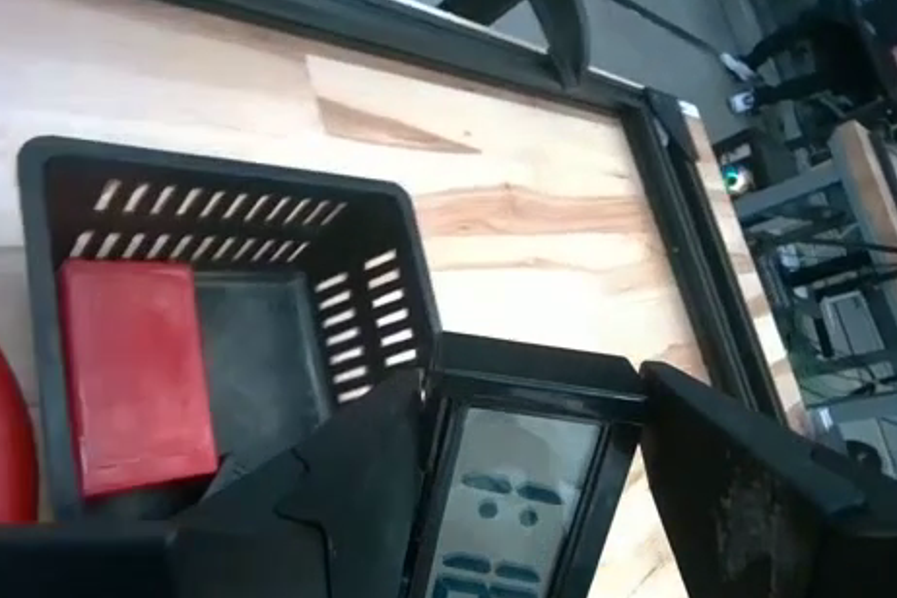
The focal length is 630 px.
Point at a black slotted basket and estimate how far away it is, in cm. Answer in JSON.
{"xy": [294, 239], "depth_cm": 21.6}
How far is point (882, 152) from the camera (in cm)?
162.2
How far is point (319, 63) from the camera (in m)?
0.281
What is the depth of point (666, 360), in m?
0.434
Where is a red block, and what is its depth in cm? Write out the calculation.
Position in the image: (138, 402)
Endpoints: (120, 262), (149, 483)
Span in the image = √((149 - 120)² + (483 - 262)²) = 223 px
Actual span ≈ 6.1 cm
Depth = focal length × actual span / span in the image = 630 × 6.1 / 223 = 17.2 cm
